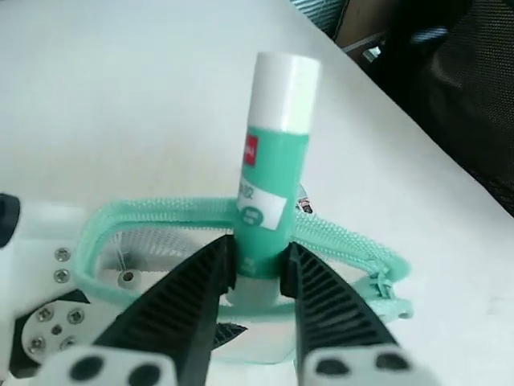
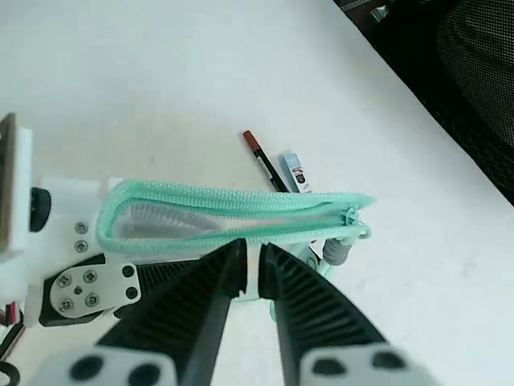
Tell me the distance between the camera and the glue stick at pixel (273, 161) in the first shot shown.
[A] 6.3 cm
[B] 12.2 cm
[B] 12.2 cm

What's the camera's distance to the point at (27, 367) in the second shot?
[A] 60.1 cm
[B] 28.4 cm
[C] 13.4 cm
[B] 28.4 cm

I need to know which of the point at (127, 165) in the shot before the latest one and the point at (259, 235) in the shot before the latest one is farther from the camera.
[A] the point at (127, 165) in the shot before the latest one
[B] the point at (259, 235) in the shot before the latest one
[A] the point at (127, 165) in the shot before the latest one

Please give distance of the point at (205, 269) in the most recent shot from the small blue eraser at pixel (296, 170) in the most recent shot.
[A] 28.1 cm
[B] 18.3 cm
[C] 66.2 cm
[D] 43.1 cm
[A] 28.1 cm

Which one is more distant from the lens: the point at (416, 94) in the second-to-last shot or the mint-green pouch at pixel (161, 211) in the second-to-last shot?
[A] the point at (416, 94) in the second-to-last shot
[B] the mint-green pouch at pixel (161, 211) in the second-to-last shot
[A] the point at (416, 94) in the second-to-last shot

